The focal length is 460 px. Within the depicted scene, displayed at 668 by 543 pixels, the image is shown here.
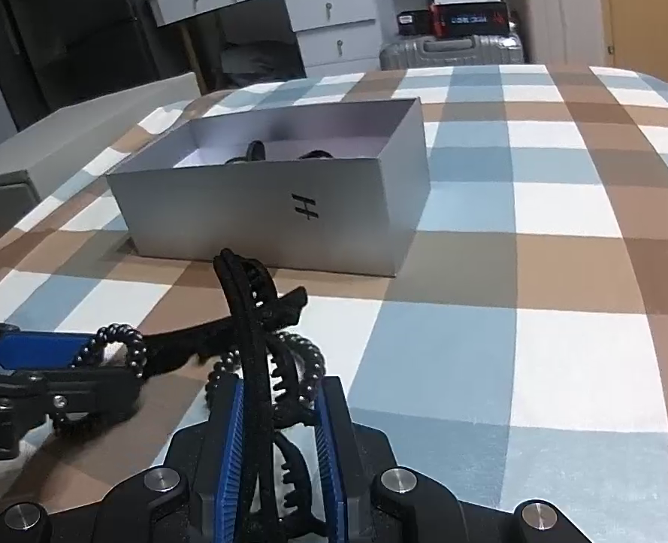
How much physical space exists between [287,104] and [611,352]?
0.497m

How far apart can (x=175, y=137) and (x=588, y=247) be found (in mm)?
289

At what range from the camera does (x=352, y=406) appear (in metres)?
0.174

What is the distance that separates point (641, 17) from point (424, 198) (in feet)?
7.037

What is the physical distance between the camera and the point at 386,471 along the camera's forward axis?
0.082m

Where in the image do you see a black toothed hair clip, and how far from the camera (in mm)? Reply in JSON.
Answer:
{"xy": [251, 342], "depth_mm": 126}

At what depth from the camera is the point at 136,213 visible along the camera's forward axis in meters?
0.278

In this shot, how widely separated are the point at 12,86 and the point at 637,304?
312.7 cm

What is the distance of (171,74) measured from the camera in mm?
1943

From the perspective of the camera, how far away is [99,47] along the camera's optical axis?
1843 millimetres

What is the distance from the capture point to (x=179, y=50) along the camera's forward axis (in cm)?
194.4

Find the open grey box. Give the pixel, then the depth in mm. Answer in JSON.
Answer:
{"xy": [292, 207], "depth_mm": 230}

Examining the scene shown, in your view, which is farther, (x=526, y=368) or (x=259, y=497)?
(x=526, y=368)

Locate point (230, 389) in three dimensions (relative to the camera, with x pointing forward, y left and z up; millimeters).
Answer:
(109, 25, -29)

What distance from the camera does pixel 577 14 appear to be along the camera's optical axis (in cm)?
125.1

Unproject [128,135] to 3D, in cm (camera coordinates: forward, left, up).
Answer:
(57.5, 28.0, 18.9)

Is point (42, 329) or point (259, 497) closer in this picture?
point (259, 497)

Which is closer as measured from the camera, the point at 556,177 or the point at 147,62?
the point at 556,177

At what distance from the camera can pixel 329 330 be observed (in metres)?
0.211
